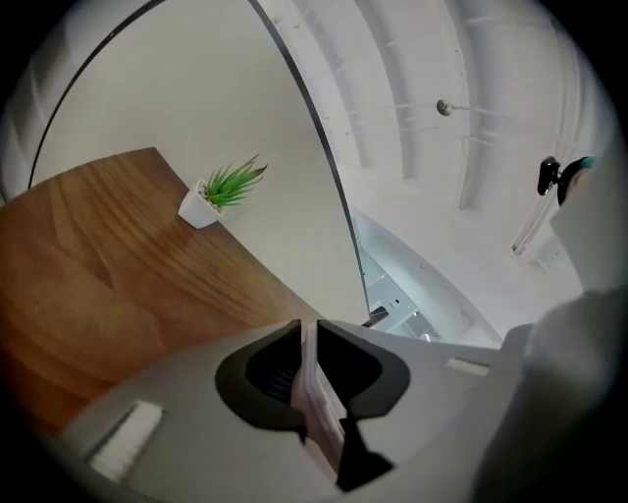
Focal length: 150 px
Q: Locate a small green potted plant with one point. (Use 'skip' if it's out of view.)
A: [221, 192]
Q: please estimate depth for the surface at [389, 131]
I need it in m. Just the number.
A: 2.465
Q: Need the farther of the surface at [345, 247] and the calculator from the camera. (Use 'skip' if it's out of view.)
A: skip
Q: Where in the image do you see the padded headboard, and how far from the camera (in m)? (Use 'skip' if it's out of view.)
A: skip
